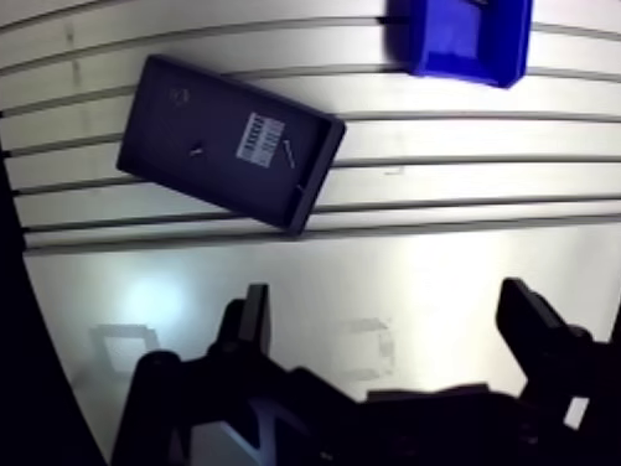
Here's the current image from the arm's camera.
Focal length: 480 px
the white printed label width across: 1.4 inches.
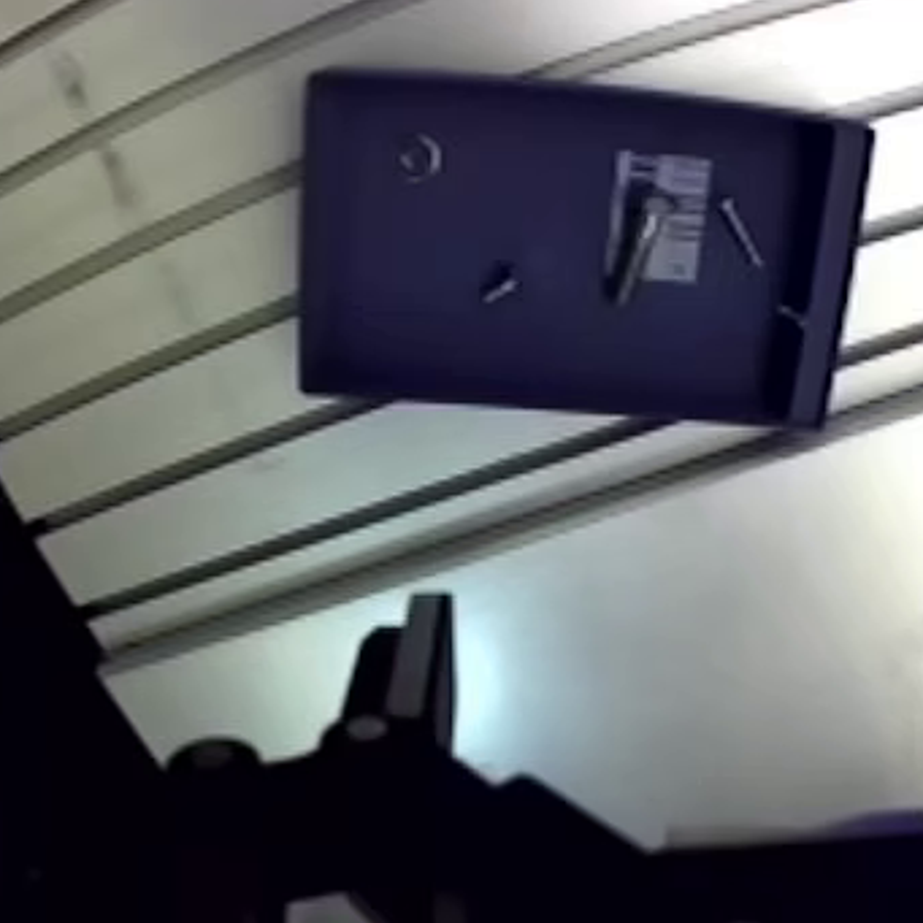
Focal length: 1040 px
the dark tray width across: 5.0 inches.
